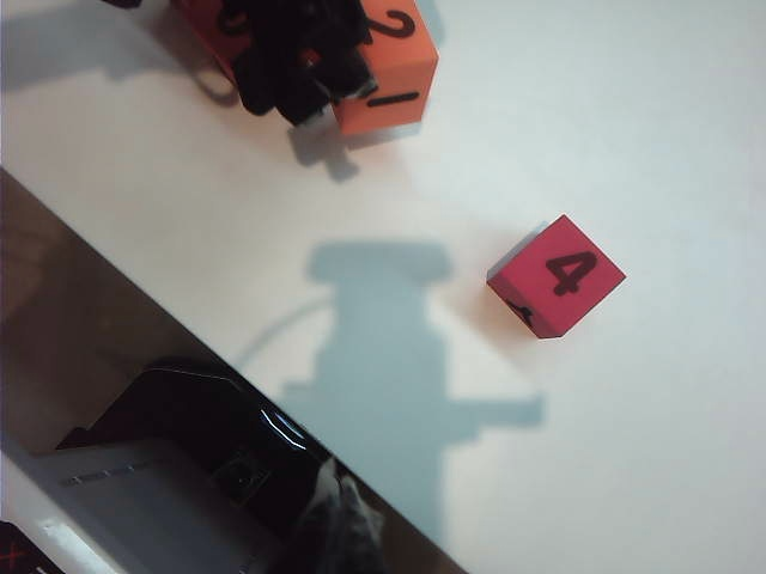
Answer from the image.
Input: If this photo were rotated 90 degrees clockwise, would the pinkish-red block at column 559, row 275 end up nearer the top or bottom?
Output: bottom
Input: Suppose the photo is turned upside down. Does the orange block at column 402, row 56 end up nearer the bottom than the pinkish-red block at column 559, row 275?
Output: yes
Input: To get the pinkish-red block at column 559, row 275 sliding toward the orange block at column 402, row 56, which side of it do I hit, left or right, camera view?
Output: right
